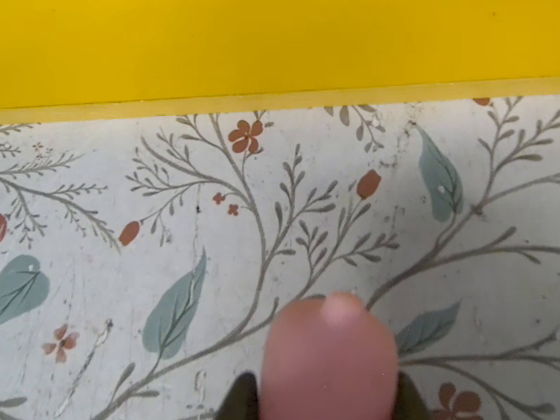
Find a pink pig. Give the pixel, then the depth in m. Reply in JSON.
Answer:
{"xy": [324, 419], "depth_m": 0.086}

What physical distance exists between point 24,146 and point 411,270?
151mm

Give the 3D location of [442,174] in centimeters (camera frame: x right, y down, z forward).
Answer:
(5.5, -1.2, 15.6)

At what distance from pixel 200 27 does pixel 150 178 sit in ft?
0.184

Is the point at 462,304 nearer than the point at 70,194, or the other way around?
the point at 462,304

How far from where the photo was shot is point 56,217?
0.182 m

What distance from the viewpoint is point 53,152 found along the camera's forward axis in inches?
7.42

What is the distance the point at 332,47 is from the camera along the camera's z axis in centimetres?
16.4

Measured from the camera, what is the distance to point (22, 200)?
0.186 metres

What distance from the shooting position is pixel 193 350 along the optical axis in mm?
161

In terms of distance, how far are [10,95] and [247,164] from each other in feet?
0.317

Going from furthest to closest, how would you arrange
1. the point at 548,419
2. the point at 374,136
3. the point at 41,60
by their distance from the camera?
the point at 41,60
the point at 374,136
the point at 548,419

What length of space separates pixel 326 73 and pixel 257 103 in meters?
0.027

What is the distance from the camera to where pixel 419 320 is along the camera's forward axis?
0.149 metres

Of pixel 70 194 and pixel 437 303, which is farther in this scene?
pixel 70 194

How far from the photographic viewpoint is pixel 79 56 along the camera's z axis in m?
0.185

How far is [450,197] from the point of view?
154mm

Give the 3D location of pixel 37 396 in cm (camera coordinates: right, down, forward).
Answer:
(-7.5, 5.3, 16.9)
